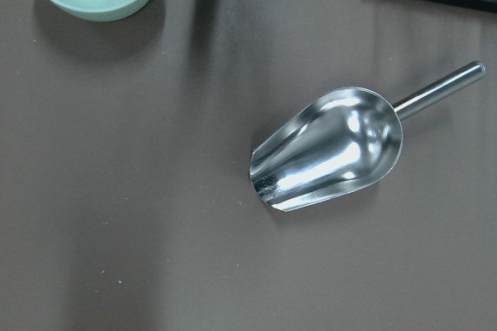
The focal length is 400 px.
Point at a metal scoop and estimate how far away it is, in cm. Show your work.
Location: (334, 153)
Edges: (349, 87), (390, 170)
Apparent span = √((390 - 349)² + (170 - 87)²) = 93 px
Real span ≈ 8.8 cm
Depth = focal length × real span / apparent span = 400 × 8.8 / 93 = 37.8 cm
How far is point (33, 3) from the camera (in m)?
0.410
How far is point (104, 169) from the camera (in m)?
0.400
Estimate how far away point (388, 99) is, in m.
0.422
